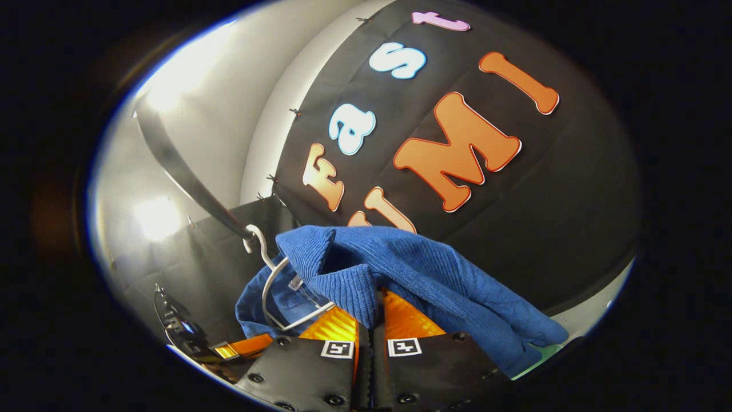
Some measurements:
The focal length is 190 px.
Depth estimate for the spot at pixel column 478, row 238, please. (in centimetres)

roughly 57.8 cm

What depth does the camera see the spot at pixel column 359, row 189 at (centimetres)?

roughly 76.5 cm

I wonder if the spot at pixel column 255, row 114 is further away from the camera than the spot at pixel column 365, row 294. (Y/N)

Y

Length of the straight line joining the spot at pixel column 417, row 145 and the spot at pixel column 297, row 181 (centimetres)?

roughly 71.0 cm

